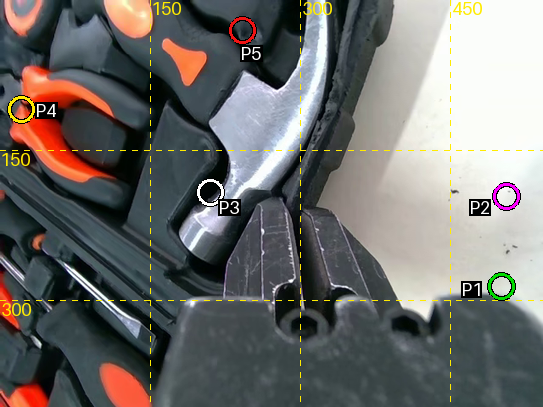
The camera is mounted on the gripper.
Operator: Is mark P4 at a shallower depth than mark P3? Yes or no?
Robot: no
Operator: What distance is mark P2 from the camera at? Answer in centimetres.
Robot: 10.0 cm
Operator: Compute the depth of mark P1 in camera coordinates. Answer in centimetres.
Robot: 9.9 cm
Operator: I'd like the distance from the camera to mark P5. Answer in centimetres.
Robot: 11.0 cm
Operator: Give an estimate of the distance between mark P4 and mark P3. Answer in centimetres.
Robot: 8.6 cm
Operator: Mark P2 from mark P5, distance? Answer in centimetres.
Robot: 9.7 cm
